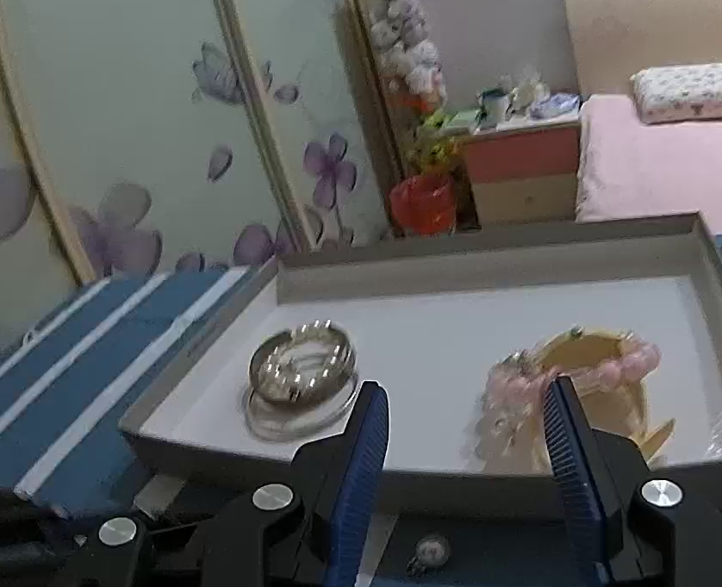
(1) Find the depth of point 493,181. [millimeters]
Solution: 1912 millimeters
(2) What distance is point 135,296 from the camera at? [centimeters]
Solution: 57.1 centimeters
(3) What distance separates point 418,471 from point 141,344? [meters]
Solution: 0.343 meters
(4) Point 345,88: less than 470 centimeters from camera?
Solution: yes
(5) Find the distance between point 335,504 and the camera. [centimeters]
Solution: 8.1 centimeters
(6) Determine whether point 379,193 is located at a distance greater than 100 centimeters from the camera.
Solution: yes
